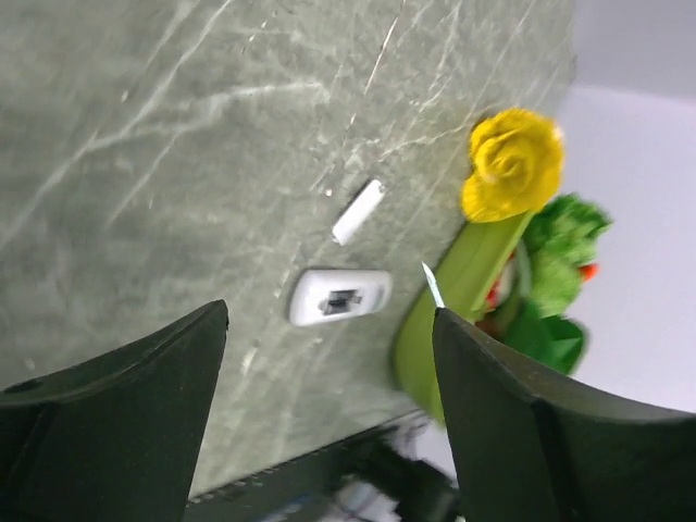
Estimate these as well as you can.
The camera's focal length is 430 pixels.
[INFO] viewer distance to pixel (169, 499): 10.1 cm
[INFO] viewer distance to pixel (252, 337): 31.1 cm
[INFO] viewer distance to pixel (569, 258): 58.2 cm
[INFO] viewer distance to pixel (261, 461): 39.1 cm
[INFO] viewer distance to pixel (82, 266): 19.1 cm
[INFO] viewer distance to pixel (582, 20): 71.0 cm
